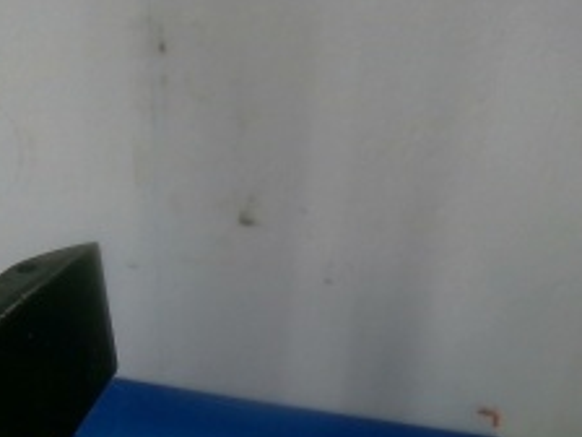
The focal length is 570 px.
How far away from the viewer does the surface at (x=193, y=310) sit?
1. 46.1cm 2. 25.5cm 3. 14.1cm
2.
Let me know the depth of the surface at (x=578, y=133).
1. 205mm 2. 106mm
1.
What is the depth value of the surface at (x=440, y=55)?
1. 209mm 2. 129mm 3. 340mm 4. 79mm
1.
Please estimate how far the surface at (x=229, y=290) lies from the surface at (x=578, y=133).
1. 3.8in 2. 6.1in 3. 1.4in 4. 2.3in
2.
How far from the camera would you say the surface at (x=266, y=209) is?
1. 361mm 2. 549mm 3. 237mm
3.
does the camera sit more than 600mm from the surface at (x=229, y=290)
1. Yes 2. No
2.
